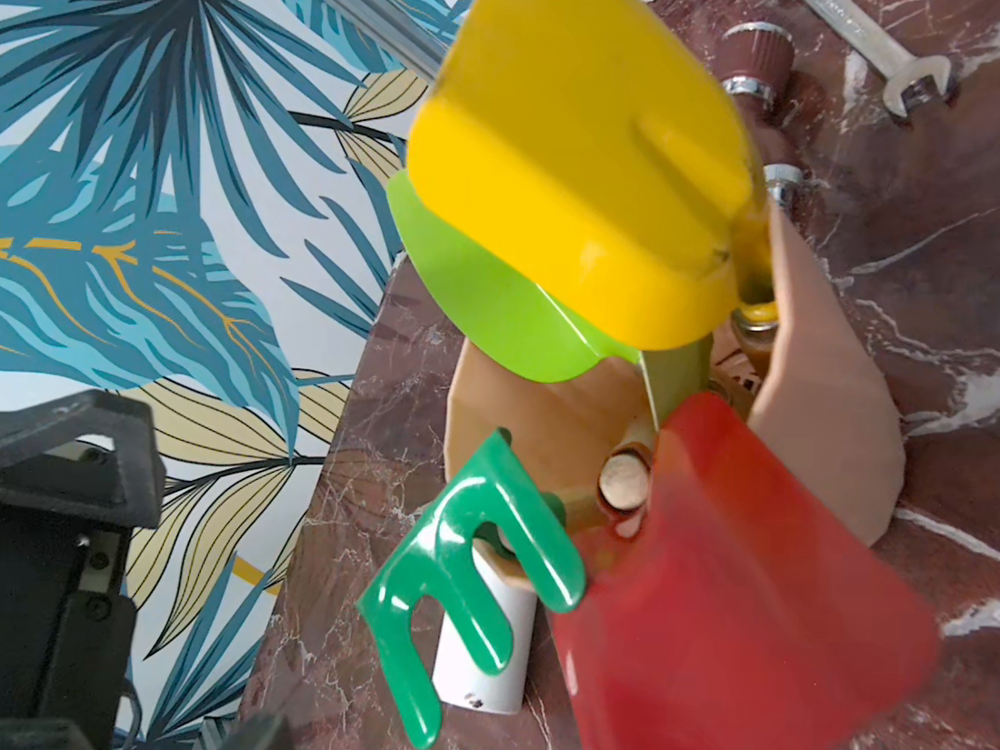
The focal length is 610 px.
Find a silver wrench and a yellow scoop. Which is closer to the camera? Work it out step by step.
Silver wrench: pixel (860, 35), depth ≈ 29.5 cm
Yellow scoop: pixel (578, 140), depth ≈ 11.9 cm
Comparison: 11.9 < 29.5
Answer: yellow scoop
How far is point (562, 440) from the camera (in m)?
0.26
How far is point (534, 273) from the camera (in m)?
0.13
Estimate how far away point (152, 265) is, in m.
0.59
